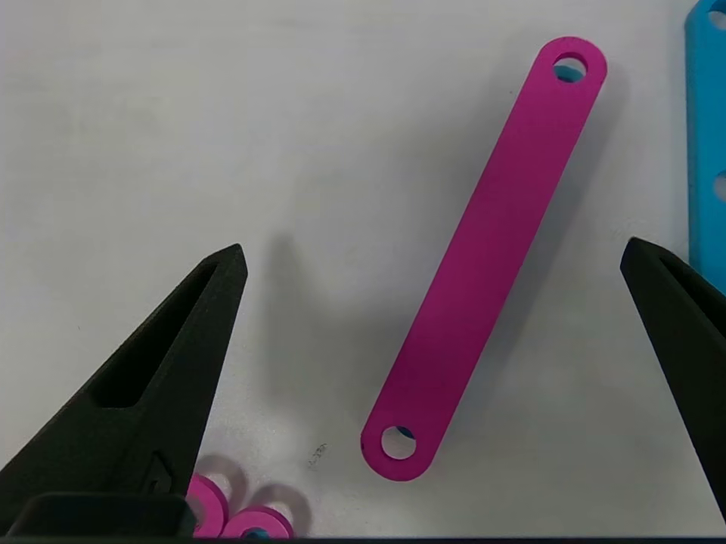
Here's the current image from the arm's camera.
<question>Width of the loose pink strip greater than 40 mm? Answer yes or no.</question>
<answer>no</answer>
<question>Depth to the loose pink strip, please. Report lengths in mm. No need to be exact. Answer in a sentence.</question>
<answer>The camera is separated from the loose pink strip by 131 mm.</answer>
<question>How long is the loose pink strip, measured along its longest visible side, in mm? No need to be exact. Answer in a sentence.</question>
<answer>Based on the photo, the length of the loose pink strip is estimated at 130 mm.</answer>
